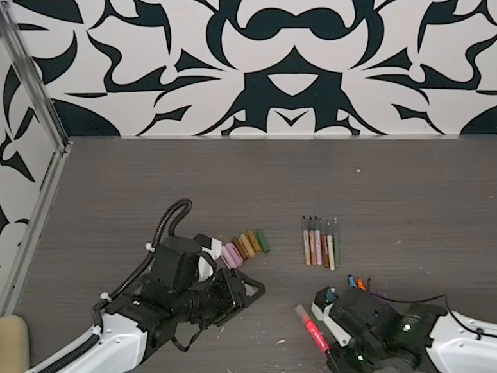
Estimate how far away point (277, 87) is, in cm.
116.4
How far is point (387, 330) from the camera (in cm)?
66.0
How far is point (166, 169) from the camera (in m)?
1.202
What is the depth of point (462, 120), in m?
1.240
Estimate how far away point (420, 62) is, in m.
1.113
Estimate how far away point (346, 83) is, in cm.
115.4
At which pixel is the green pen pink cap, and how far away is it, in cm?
(337, 245), 102.4 cm
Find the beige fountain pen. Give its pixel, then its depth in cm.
(305, 239), 103.6 cm
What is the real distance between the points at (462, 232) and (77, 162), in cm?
93.0
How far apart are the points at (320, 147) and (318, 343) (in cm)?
55.7
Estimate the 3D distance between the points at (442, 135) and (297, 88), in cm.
41.4
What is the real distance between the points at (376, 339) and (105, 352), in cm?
34.5
